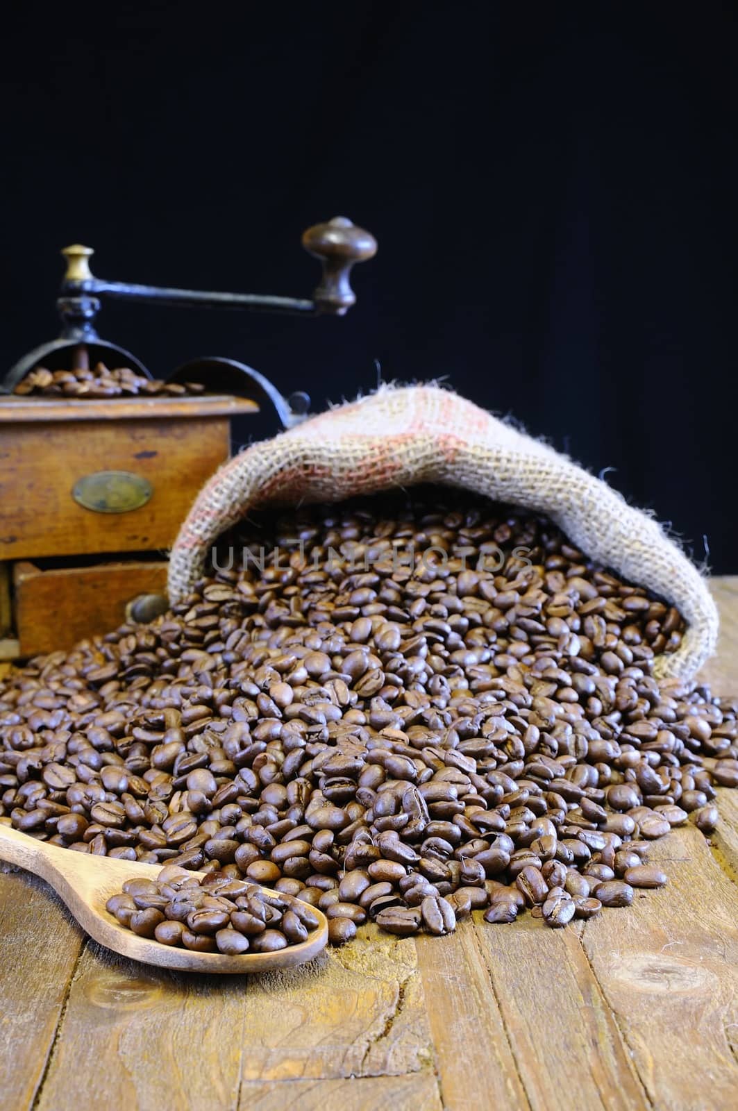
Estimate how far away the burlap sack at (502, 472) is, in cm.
68.5
